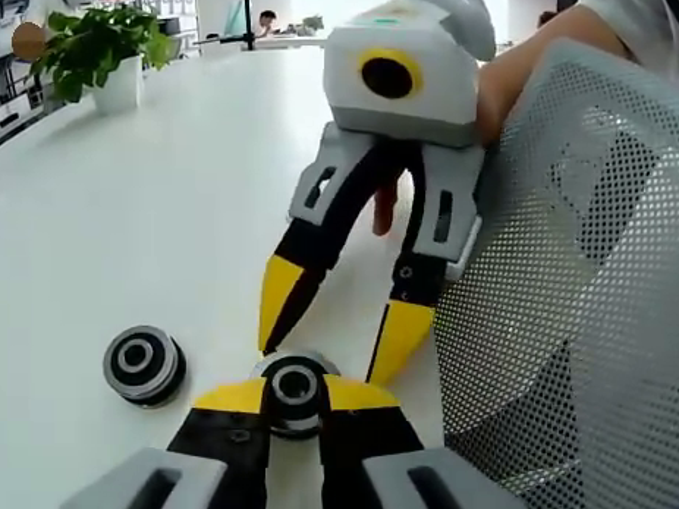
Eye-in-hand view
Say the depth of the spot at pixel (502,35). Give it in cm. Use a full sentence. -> Relative to the camera, the spot at pixel (502,35) sits at a depth of 356.4cm.
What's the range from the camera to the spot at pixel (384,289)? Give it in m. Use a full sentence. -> The spot at pixel (384,289) lies at roughly 0.194m from the camera.
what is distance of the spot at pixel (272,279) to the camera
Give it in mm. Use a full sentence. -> Looking through the camera, the spot at pixel (272,279) is about 150mm away.
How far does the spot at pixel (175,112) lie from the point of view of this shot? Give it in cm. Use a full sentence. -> The range from the camera to the spot at pixel (175,112) is 48.4cm.
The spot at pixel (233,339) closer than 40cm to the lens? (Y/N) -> Y
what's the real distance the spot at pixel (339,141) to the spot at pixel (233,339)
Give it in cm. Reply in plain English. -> Straight-line distance, the spot at pixel (339,141) to the spot at pixel (233,339): 12.1cm.
